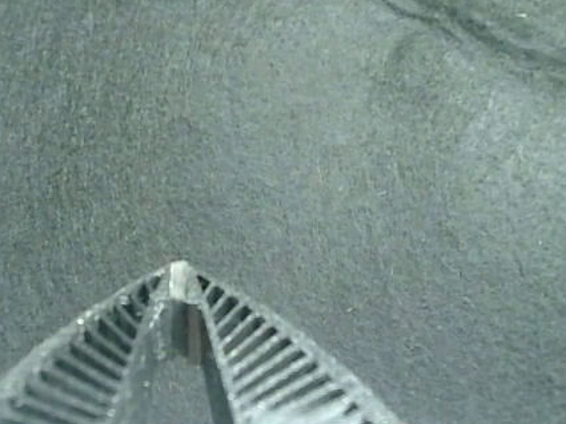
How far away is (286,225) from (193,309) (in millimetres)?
64

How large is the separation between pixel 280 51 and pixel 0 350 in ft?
0.39

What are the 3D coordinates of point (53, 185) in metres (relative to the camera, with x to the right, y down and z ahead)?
(-0.068, -0.008, 0.174)

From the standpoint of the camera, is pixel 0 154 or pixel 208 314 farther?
pixel 0 154

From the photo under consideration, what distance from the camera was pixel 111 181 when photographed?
0.17m

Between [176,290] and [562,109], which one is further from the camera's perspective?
[562,109]

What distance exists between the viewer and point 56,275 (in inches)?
6.66

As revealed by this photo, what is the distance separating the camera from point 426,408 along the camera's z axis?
16.6 cm

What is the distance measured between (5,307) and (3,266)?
0.01m

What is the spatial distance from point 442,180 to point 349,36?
0.05 metres

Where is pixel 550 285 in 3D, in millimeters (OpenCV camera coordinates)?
(73, 20, 176)

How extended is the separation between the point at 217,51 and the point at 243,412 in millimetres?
126

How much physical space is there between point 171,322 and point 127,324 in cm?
1.5

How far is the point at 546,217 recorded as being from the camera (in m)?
0.18

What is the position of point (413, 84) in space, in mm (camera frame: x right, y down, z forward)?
(40, -40, 190)

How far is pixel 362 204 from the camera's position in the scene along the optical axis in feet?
0.59

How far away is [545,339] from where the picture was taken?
0.17 meters

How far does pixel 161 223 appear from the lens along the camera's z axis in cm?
17.2

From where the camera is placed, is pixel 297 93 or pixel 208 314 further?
pixel 297 93

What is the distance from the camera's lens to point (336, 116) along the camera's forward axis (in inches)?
7.27

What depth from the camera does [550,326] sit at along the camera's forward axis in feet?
0.57
